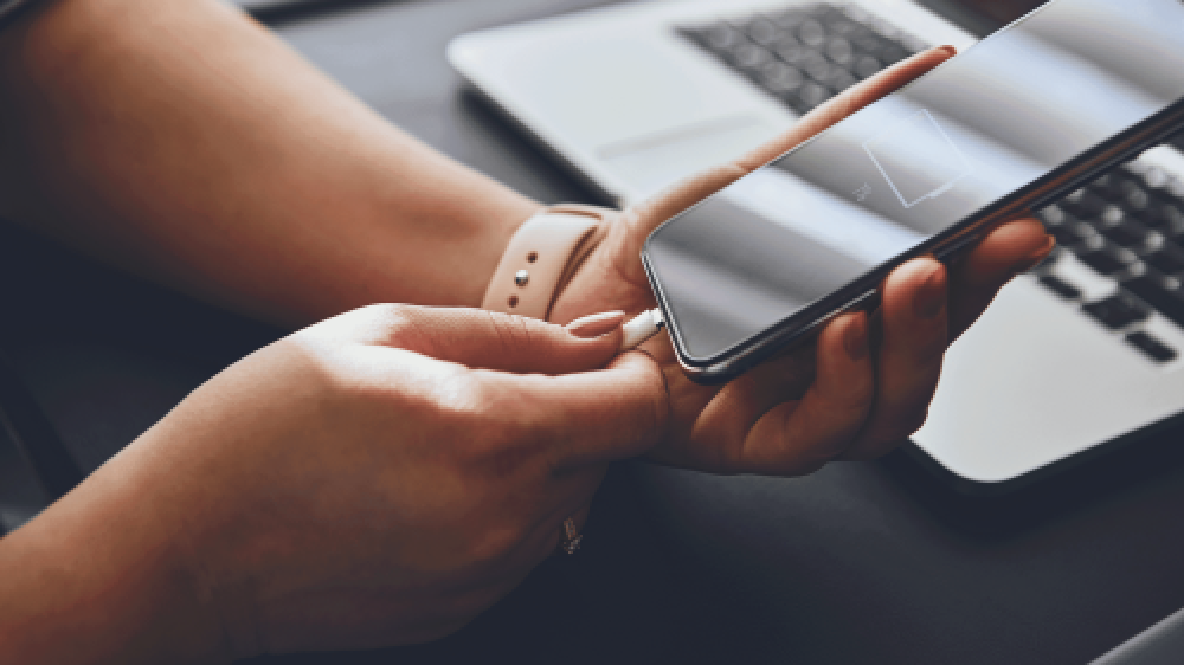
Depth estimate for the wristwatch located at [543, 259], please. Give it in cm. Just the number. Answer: 36.7
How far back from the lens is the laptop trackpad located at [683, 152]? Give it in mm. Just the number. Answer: 437
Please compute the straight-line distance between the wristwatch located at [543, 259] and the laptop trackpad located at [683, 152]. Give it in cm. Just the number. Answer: 9.9
